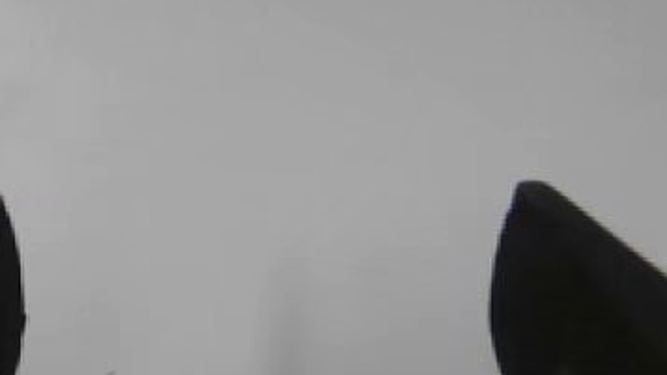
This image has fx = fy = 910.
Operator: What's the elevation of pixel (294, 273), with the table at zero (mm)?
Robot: It's 0 millimeters up.
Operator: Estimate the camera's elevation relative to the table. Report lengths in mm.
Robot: It's 294 millimeters up.
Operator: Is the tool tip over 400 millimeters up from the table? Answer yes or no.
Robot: no
